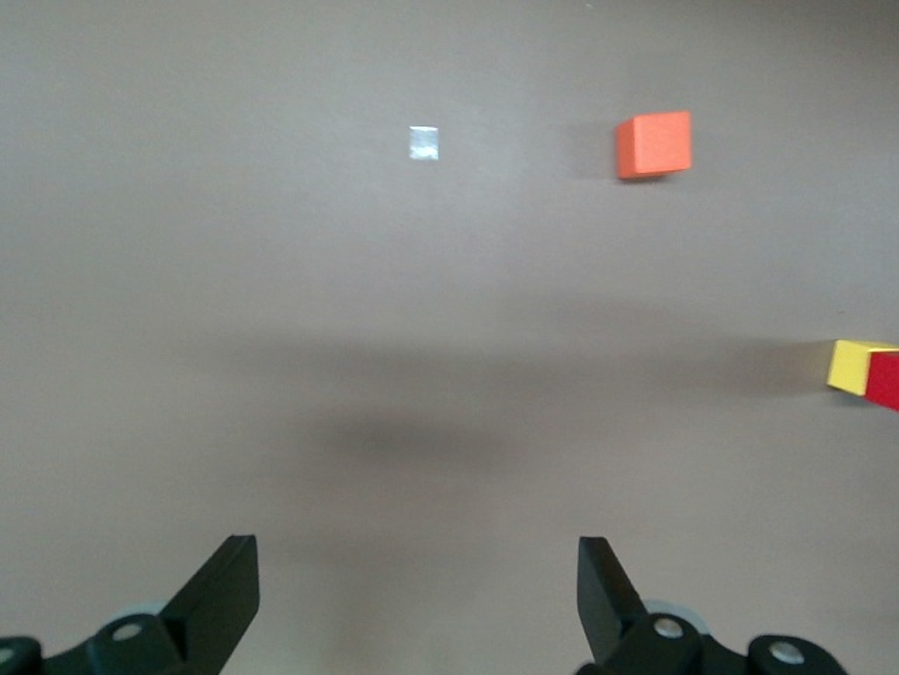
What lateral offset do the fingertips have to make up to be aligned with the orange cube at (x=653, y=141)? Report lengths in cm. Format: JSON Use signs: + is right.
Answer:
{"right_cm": 18.6}
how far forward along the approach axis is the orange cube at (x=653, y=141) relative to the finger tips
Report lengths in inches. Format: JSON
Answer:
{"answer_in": 13.1}
